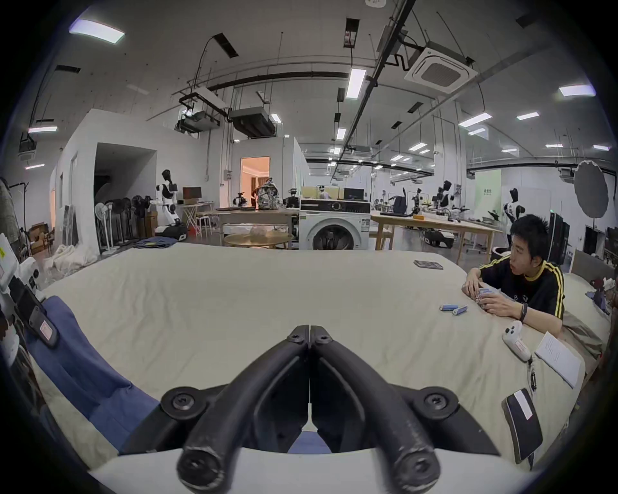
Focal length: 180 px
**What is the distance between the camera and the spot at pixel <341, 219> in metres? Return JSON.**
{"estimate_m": 1.45}

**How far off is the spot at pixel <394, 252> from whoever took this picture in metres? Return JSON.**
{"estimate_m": 0.99}

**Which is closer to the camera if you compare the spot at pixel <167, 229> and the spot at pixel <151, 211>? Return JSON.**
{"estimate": "spot at pixel <167, 229>"}

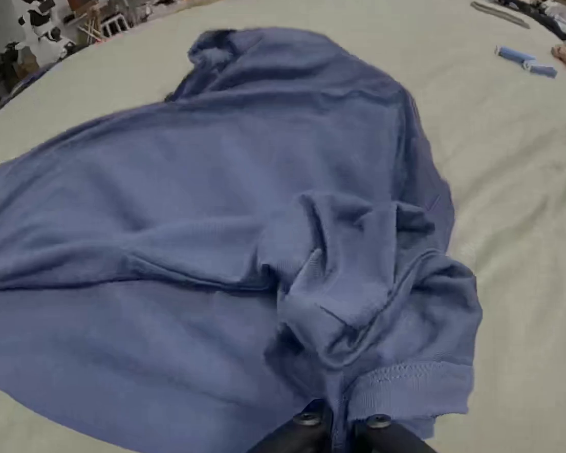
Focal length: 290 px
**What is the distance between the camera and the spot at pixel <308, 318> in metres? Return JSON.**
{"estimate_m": 0.16}

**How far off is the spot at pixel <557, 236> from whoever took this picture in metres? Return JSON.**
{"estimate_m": 0.13}

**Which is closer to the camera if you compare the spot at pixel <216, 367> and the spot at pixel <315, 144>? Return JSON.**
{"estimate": "spot at pixel <216, 367>"}

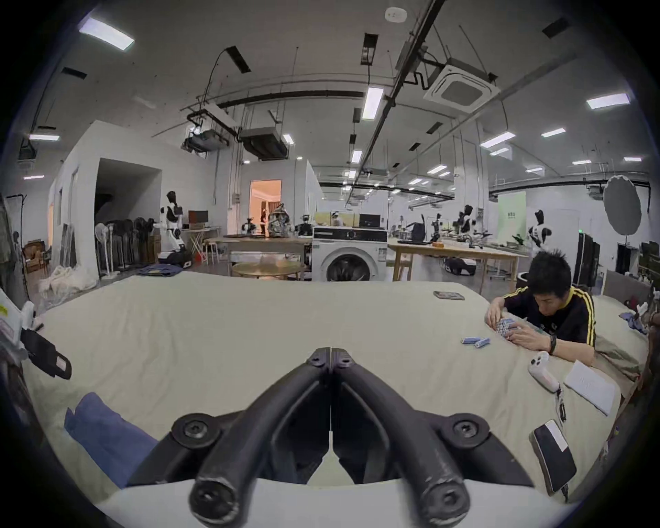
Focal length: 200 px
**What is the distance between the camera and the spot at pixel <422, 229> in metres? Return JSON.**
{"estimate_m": 1.97}

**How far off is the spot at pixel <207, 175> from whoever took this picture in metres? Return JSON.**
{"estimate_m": 5.12}

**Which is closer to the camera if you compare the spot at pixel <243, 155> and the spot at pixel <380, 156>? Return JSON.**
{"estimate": "spot at pixel <243, 155>"}

